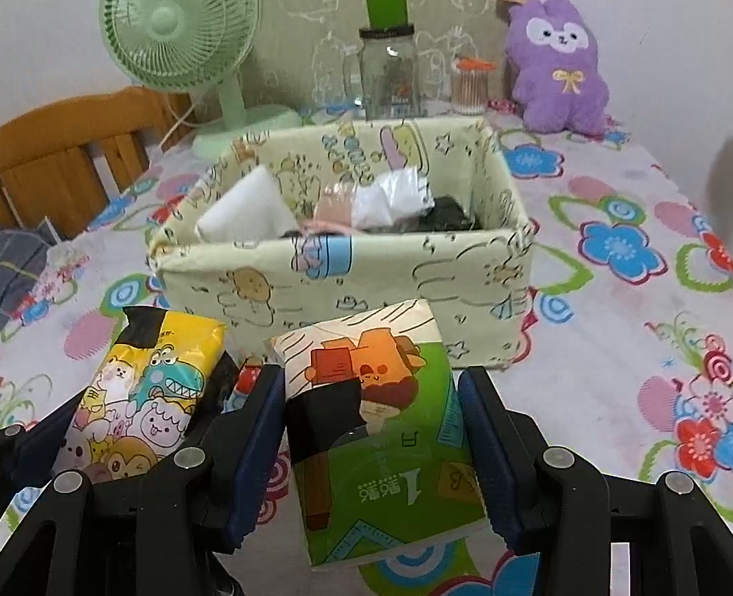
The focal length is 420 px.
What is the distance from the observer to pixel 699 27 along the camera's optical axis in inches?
16.91

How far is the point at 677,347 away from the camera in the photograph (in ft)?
0.739

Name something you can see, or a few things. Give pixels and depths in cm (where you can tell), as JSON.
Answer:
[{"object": "tablecloth", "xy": [637, 349], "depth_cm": 23.2}, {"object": "pale yellow fabric basket", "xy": [349, 280], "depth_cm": 19.6}, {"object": "green tissue pack", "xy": [380, 438], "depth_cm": 10.2}, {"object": "crumpled clear bag", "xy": [394, 198]}, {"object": "purple plush toy", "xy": [560, 67], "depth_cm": 44.4}, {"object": "white packet", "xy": [246, 211], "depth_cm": 24.2}]

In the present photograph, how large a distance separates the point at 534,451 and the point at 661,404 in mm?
186

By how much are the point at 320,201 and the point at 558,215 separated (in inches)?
8.31

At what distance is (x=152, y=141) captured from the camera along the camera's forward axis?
71.7cm

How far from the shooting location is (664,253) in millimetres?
293

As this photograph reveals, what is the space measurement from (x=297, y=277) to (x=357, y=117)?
0.471m

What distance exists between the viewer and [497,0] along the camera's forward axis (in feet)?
1.620

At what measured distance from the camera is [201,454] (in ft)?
0.256

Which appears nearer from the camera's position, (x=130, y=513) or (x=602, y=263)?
(x=130, y=513)

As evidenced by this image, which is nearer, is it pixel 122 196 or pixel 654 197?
pixel 654 197

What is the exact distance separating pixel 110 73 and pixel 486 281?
32.09 inches

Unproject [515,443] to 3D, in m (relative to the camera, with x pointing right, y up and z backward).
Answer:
(0.031, -0.031, -0.082)

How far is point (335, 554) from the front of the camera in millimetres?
90

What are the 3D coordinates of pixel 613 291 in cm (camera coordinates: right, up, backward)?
(18.1, 0.2, -27.2)

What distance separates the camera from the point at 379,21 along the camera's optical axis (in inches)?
17.31

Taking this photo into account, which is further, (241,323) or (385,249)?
(241,323)
